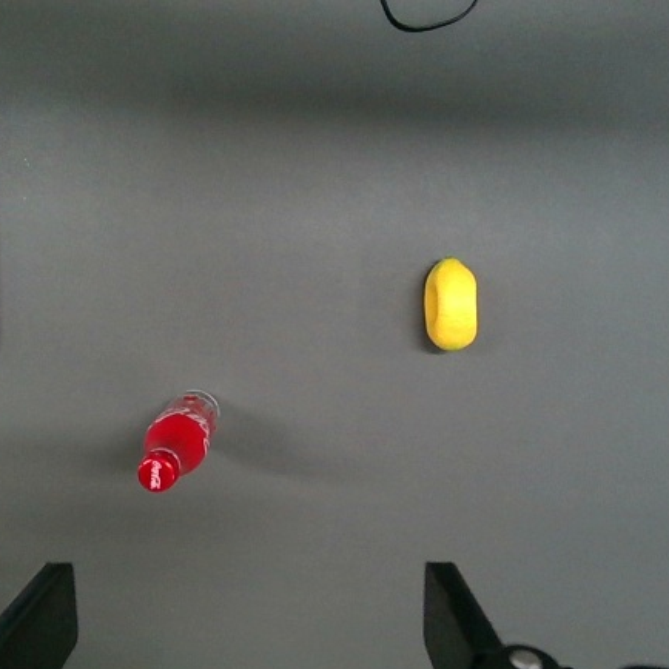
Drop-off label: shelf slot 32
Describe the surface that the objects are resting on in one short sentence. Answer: The objects are resting on a plain, smooth grey surface.
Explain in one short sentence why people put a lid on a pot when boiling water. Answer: A lid traps heat so the water boils faster.
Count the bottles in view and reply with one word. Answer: One
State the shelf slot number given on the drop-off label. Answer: The drop-off label gives shelf slot 32.
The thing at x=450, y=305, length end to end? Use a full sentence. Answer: End to end, the thing at x=450, y=305 spans about 88 mm.
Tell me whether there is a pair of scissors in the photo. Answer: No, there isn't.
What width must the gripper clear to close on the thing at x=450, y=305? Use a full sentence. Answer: The thing at x=450, y=305 is approximately 53 mm in width.
